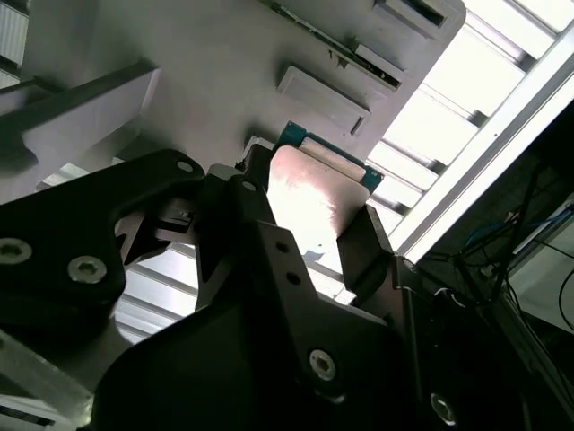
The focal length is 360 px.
Operator: Let me know the depth of the grey fixture plate at pixel (225, 63). Answer in inches.
Robot: 8.3 inches.
Operator: The cpu at pixel (316, 206): more than 10 inches from the lens or not?
Robot: No.
Operator: What's the range from the camera to the surface at (336, 151) (inches)?
Robot: 5.6 inches.
Operator: how far away is the cpu at pixel (316, 206) from the grey fixture plate at pixel (225, 63)
Answer in inches.
Robot: 4.6 inches.
